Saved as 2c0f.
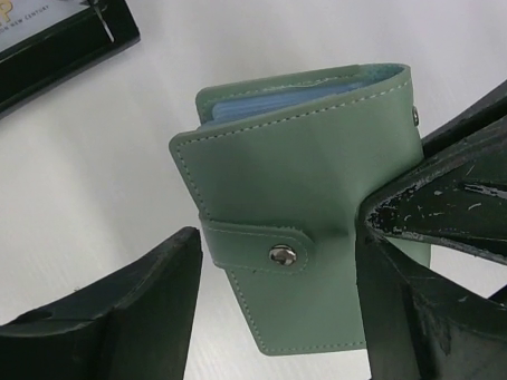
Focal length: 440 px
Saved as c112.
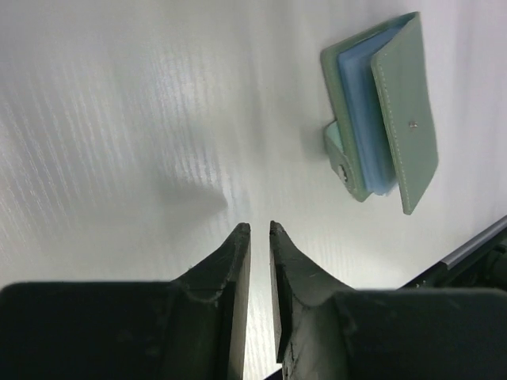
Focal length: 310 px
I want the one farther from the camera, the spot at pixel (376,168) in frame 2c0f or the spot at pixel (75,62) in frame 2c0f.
the spot at pixel (75,62) in frame 2c0f

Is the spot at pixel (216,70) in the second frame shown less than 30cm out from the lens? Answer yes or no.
yes

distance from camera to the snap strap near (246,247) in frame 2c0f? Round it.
around 16cm

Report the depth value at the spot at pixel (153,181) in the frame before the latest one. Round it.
around 27cm

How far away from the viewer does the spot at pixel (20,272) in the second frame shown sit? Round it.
around 12cm

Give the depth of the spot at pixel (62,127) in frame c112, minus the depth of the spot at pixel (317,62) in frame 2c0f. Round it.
-17cm

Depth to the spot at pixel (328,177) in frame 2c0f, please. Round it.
around 14cm

